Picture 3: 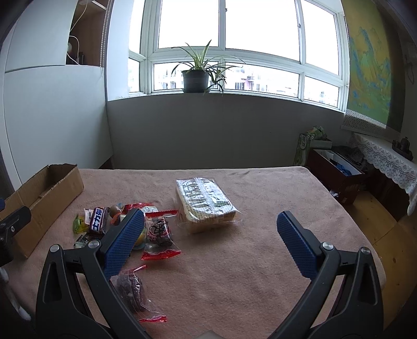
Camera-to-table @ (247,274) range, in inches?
6.5
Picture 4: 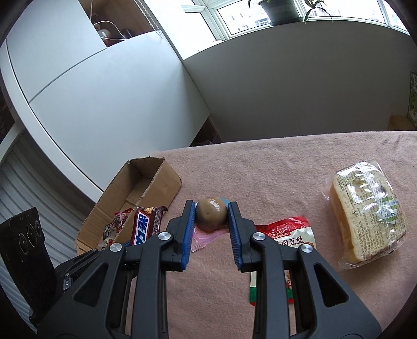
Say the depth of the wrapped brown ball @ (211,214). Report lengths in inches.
4.2
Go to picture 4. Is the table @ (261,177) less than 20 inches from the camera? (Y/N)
Y
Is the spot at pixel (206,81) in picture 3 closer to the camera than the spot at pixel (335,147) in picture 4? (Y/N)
N
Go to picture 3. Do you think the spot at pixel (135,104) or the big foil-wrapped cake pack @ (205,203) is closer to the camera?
big foil-wrapped cake pack @ (205,203)
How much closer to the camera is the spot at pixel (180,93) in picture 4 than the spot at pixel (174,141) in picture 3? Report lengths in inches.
7.3
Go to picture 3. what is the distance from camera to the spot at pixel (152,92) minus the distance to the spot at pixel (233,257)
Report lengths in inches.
46.5
